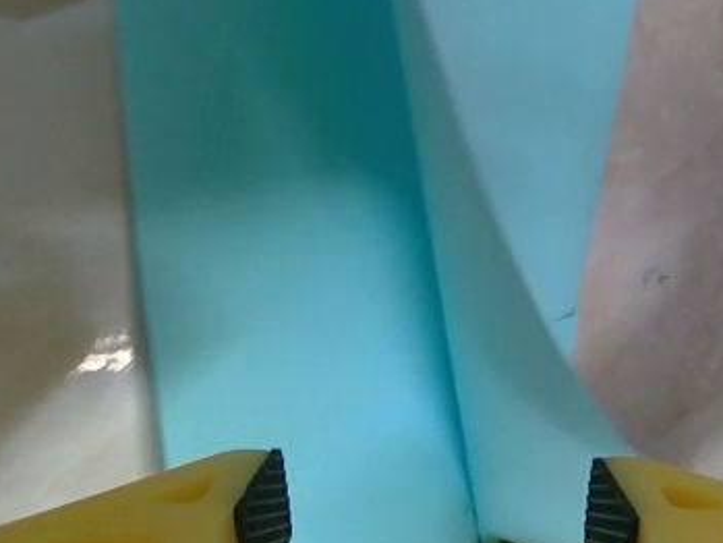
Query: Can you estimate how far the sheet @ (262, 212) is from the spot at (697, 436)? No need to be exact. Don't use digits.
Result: two hundred two millimetres
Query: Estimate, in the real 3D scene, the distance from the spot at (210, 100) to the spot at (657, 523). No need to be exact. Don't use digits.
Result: seventy millimetres
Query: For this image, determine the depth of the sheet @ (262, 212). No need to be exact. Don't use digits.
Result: one hundred fourteen millimetres
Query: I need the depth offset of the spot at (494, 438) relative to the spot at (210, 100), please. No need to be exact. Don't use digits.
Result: seventy millimetres
